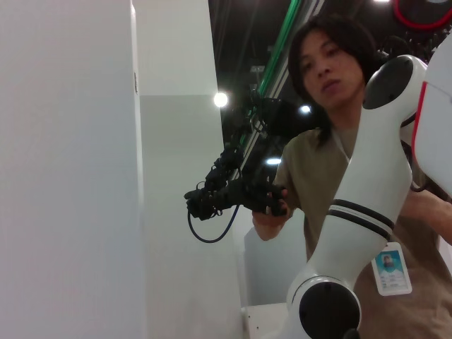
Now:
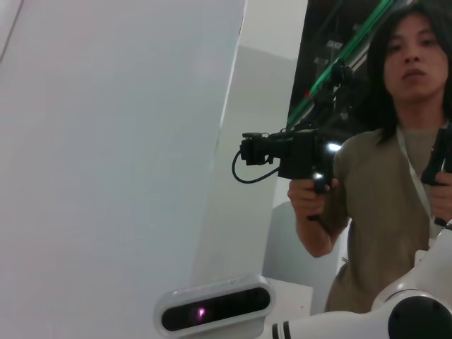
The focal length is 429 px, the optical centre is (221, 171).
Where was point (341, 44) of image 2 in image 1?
[263, 67]
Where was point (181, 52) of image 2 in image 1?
[83, 121]
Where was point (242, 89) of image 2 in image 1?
[174, 133]
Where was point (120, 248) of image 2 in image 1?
[68, 322]
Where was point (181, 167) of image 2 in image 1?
[110, 227]
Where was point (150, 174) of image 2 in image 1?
[81, 242]
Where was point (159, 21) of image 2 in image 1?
[56, 99]
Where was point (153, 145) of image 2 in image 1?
[78, 214]
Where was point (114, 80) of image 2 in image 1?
[25, 164]
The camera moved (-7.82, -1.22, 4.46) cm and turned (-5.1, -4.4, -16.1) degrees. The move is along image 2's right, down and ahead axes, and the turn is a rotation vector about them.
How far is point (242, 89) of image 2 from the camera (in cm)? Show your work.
Match in image 1: (174, 133)
Lens distortion: small
Corrected for the turn = (174, 133) rotated by (5.1, 4.4, 16.1) degrees = (224, 88)
Shift in x = 224 - 242 = -18 px
Pixels from centre = 224 - 221 = 3 px
Depth = (focal length × move right - pixels from centre × move ahead) / shift = (429 × (-7.82) - 3 × 4.46) / (-18) = (-3354.78 - 13.38) / (-18) = -3368.16 / (-18) = 187.1 cm
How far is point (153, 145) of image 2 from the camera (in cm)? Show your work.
Match in image 1: (78, 214)
Lens distortion: small
Corrected for the turn = (78, 214) rotated by (5.1, 4.4, 16.1) degrees = (113, 140)
Shift in x = 113 - 153 = -40 px
Pixels from centre = 113 - 221 = -108 px
Depth = (focal length × move right - pixels from centre × move ahead) / shift = (429 × (-7.82) - (-108) × 4.46) / (-40) = (-3354.78 - (-481.68)) / (-40) = -2873.1 / (-40) = 71.8 cm
